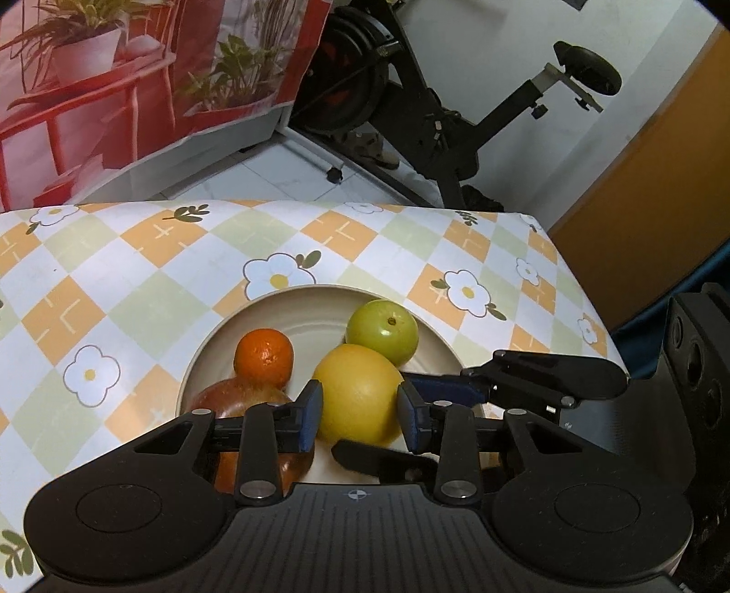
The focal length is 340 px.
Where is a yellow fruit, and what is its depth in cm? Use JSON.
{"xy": [358, 379], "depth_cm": 15.5}
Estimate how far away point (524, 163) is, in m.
1.113
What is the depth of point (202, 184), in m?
0.927
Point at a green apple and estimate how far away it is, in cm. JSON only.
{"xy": [381, 326], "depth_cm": 21.2}
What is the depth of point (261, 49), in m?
0.686
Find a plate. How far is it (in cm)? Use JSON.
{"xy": [313, 315], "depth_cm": 23.3}
